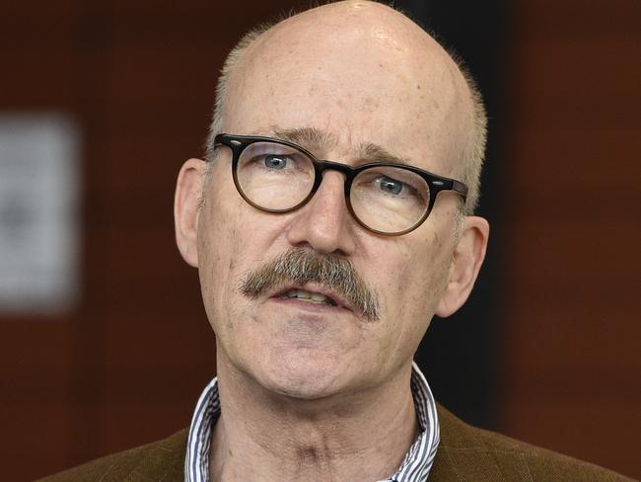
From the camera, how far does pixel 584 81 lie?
37.7 feet

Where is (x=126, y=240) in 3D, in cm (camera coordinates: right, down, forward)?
(-89, 0, 1215)

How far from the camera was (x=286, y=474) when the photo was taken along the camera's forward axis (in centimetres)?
484

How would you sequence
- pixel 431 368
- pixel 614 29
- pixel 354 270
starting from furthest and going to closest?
1. pixel 614 29
2. pixel 431 368
3. pixel 354 270

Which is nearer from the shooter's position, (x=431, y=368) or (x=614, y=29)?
(x=431, y=368)

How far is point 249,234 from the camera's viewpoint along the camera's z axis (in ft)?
15.2

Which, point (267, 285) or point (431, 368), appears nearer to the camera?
point (267, 285)

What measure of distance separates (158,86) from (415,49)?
23.6 ft

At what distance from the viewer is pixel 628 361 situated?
1145cm

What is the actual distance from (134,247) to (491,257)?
225cm

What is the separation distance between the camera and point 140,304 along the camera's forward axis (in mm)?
12164

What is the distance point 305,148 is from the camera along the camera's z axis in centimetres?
464

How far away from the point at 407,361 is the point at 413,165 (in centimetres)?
39

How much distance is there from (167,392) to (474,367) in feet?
9.58

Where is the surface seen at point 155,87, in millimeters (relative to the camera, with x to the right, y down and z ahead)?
(-751, -698, 12086)

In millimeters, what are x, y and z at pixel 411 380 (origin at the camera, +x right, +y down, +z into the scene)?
(180, 275, 5238)

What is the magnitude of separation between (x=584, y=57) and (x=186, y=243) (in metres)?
6.46

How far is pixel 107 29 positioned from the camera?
12086 mm

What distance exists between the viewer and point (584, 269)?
37.9 feet

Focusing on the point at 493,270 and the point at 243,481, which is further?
the point at 493,270

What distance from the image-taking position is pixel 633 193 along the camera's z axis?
453 inches

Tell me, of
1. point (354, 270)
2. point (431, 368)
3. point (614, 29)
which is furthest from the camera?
point (614, 29)

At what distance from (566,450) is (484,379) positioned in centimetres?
210
